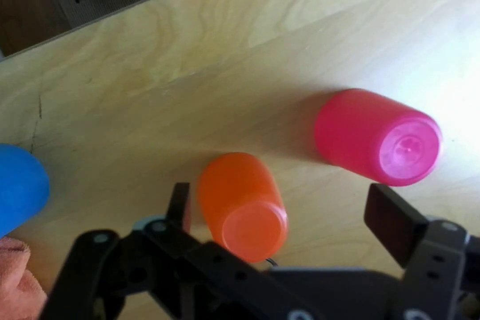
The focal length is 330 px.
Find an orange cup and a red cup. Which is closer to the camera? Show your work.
Orange cup: at (239, 198), depth: about 18.4 cm
Red cup: at (378, 137), depth: about 22.8 cm
Comparison: 18.4 < 22.8
Answer: orange cup
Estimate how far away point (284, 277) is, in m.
0.09
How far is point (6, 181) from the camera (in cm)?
25.1
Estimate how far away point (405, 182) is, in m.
0.24
